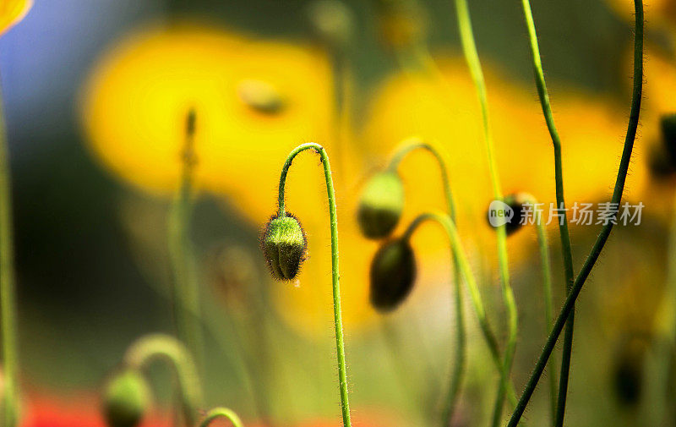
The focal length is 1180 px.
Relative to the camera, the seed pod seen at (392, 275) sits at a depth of 29.7 centimetres.
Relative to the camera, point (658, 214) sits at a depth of 42.9 centimetres.
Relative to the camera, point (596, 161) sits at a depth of 44.3 centimetres.
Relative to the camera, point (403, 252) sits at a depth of 30.0 centimetres.
